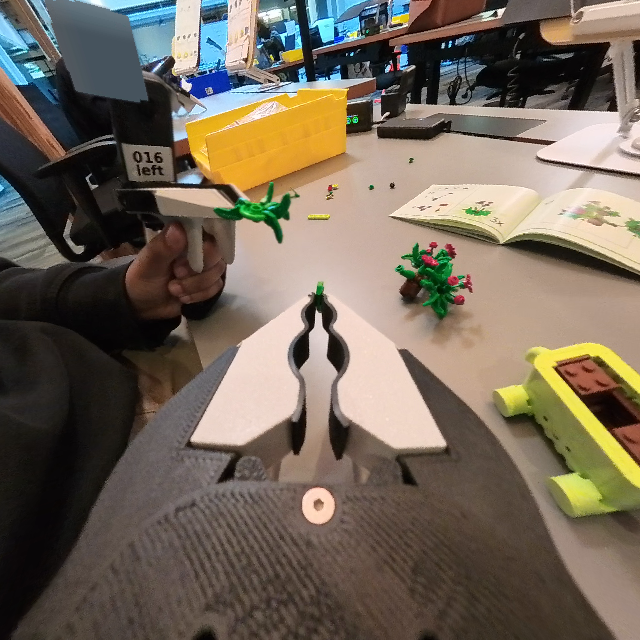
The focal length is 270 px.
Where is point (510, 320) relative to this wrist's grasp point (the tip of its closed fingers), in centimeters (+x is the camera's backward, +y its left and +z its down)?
(-5.7, -14.9, 1.5)

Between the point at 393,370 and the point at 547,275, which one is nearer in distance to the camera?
the point at 393,370

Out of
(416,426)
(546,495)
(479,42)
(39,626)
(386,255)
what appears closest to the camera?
(39,626)

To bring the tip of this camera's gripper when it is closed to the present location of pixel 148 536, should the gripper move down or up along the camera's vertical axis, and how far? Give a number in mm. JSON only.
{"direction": "down", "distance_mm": 51}

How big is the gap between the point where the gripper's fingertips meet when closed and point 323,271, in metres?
0.151

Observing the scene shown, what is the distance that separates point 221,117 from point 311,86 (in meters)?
0.640

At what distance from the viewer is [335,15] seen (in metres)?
4.806

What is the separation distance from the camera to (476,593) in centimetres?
4.0

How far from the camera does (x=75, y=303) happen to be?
0.263 meters

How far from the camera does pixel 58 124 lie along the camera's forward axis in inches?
64.81

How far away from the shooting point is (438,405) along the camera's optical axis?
0.243ft

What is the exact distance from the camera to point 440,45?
5.721 ft

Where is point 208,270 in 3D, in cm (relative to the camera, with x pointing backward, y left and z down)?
(-25.0, 10.4, -4.6)

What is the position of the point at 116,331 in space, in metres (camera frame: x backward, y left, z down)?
(-0.283, 0.215, 0.012)

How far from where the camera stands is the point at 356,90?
80.8 cm

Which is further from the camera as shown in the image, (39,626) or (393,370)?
(393,370)

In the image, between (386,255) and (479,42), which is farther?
(479,42)

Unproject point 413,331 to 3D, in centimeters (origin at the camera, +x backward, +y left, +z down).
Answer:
(-22.0, -7.7, 0.9)

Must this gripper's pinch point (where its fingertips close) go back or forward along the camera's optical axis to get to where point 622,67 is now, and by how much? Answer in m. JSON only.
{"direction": "forward", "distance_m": 0.173}

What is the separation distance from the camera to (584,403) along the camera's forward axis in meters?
0.133

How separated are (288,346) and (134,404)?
0.721 ft

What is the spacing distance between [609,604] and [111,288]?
38.8cm

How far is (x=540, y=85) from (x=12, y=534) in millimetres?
2553

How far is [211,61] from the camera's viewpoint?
404.5 centimetres

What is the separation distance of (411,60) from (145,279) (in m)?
2.609

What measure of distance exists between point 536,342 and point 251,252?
1.026 feet

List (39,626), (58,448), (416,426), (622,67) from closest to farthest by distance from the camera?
(39,626)
(416,426)
(58,448)
(622,67)
